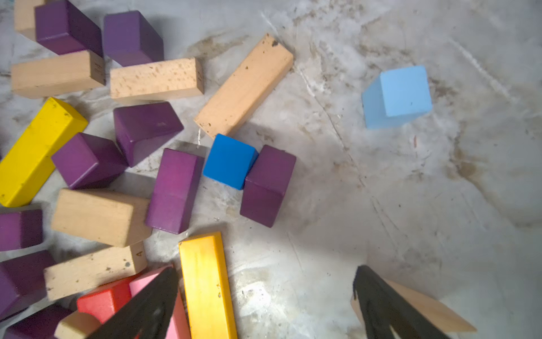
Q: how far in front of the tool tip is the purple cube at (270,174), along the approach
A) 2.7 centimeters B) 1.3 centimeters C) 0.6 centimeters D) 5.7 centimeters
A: D
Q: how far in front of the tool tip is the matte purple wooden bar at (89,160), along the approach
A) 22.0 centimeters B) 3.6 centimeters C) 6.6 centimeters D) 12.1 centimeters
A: C
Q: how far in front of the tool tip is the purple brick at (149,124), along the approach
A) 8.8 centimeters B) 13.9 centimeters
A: A
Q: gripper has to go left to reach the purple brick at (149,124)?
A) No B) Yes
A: B
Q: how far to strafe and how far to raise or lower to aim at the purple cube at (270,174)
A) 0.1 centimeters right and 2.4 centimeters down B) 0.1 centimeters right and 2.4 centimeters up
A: B
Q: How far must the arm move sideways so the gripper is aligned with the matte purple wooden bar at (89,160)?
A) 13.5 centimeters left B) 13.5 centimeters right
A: A
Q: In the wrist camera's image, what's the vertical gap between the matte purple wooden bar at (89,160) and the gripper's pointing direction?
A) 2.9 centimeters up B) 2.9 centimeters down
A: A
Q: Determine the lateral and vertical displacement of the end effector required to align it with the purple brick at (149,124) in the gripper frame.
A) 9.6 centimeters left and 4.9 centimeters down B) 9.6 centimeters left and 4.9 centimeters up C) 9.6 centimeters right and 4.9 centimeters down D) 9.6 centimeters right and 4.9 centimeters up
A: B
